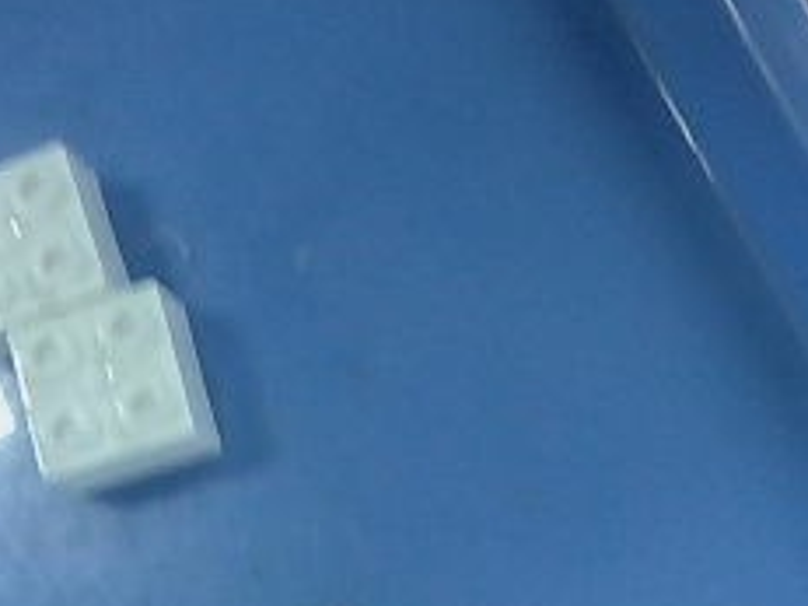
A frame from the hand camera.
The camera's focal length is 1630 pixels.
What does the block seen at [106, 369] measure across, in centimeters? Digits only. 3.4
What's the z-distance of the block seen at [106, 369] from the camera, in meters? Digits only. 0.316
